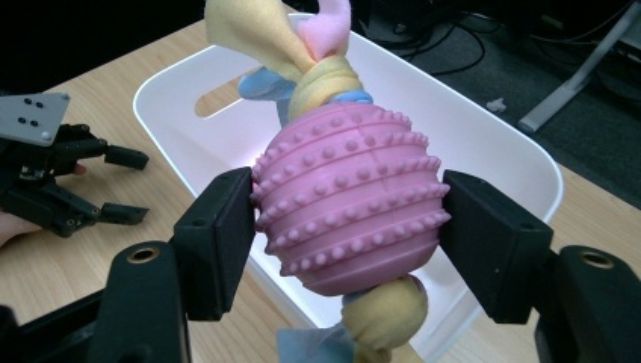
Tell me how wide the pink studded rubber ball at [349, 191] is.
about 5.3 cm
